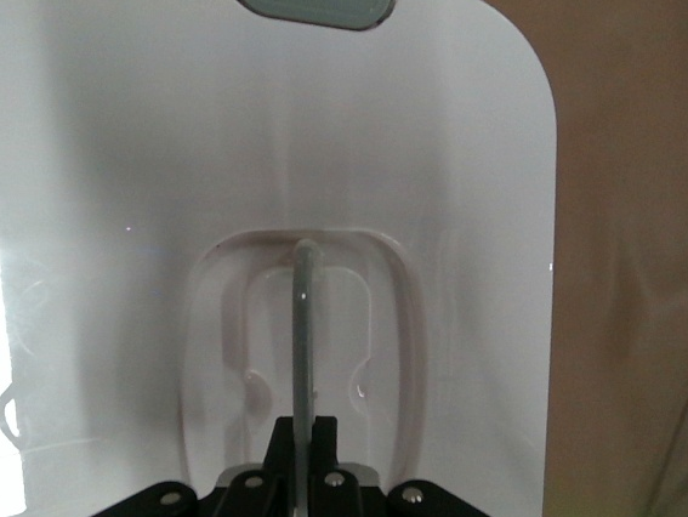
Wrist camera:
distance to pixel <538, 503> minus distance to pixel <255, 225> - 2.8 cm
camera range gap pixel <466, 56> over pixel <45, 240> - 3.5 cm
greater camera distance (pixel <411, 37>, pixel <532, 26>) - pixel <532, 26>
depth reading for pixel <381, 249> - 19.2 cm
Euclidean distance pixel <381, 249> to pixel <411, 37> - 8.4 cm
